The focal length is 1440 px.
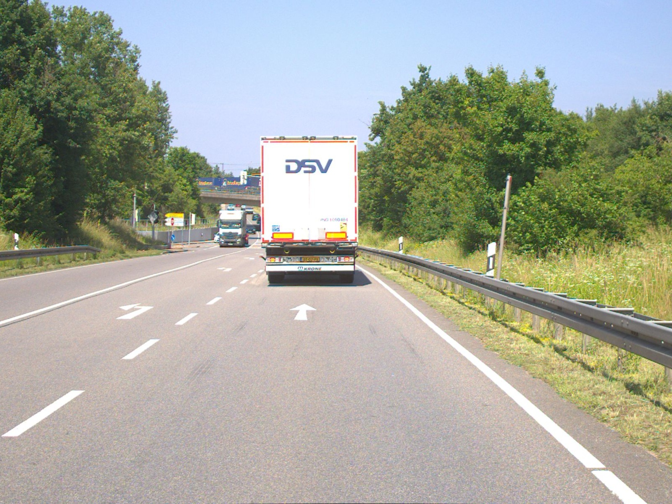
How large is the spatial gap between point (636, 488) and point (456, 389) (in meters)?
5.02

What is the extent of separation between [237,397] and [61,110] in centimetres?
6313

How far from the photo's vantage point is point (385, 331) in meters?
20.9

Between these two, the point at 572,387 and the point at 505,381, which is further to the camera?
the point at 505,381

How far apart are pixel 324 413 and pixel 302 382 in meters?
2.20

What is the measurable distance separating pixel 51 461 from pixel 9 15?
2585 inches

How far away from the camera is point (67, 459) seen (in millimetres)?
9378

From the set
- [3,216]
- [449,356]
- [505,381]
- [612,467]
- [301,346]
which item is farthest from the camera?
[3,216]

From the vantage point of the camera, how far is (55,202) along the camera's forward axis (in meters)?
69.0

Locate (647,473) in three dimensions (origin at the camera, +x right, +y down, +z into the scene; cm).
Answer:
(190, 135, 880)

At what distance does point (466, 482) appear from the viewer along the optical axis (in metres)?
8.56

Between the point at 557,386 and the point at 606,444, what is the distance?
3.72m

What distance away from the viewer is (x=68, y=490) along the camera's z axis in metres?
8.25

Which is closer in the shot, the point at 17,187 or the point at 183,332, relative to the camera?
the point at 183,332

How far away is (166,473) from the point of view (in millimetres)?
8888

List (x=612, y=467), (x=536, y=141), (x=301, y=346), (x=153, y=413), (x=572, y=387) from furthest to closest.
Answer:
(x=536, y=141), (x=301, y=346), (x=572, y=387), (x=153, y=413), (x=612, y=467)

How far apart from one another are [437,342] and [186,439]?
909 centimetres

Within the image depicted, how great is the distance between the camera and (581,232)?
39.6m

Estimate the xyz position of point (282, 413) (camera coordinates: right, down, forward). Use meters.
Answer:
(-0.43, 1.30, 11.66)

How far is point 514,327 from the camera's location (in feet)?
69.4

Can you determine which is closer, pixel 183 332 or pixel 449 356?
pixel 449 356

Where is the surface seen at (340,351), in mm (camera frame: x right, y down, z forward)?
(54, 1208, 17631)

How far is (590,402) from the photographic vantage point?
39.0 ft
